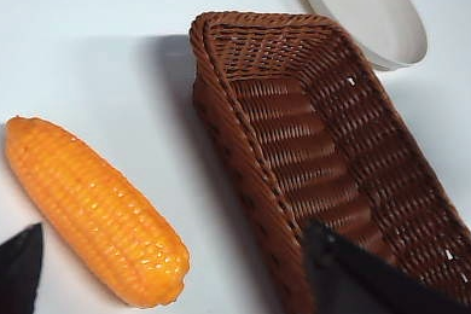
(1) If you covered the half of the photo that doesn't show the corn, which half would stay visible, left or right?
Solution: left
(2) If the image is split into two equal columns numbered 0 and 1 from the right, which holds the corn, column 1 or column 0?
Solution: column 1
